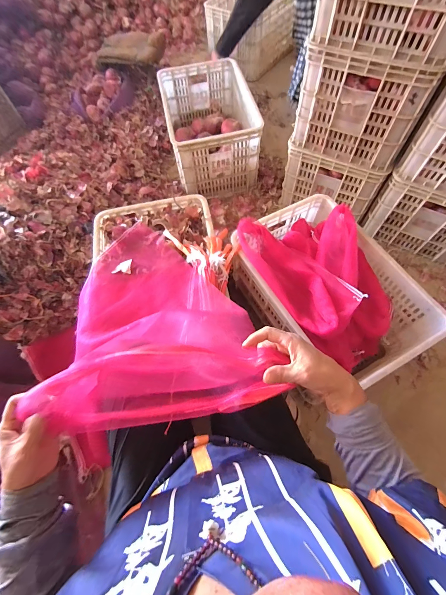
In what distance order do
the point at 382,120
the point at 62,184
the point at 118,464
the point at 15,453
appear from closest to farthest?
the point at 15,453, the point at 118,464, the point at 382,120, the point at 62,184

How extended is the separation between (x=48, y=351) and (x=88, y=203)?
54.6cm

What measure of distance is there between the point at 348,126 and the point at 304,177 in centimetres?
22.8

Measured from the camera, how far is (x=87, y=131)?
4.660 feet

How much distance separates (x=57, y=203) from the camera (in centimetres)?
100.0

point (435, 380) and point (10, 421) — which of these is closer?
point (10, 421)

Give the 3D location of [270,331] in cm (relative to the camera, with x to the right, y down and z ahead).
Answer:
(7.0, 5.0, 40.3)

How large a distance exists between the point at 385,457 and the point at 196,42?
258.6 centimetres

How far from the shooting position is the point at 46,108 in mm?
1576

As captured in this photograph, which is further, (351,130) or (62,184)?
(62,184)

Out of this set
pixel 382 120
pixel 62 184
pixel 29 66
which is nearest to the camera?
pixel 382 120

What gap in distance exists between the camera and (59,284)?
889mm

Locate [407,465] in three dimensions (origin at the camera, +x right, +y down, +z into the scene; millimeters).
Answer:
(238, 217, 353)

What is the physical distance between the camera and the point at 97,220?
0.86 metres

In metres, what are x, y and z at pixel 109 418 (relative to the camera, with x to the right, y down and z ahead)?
(-0.161, 0.172, 0.389)

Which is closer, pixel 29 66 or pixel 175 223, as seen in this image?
pixel 175 223

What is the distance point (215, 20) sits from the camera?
1.56 m

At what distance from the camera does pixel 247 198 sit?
4.101ft

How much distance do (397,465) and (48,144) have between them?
1.74 metres

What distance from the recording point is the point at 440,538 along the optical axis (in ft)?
0.74

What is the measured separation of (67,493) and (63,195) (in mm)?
970

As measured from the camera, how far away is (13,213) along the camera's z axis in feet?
3.13

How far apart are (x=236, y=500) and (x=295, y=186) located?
1.07m
